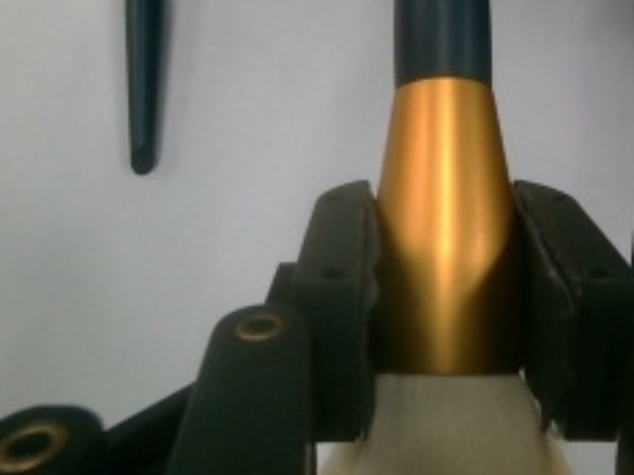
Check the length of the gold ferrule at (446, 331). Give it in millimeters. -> 41 mm
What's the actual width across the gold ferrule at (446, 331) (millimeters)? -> 19 mm
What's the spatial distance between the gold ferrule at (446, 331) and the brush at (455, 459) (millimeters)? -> 16 mm
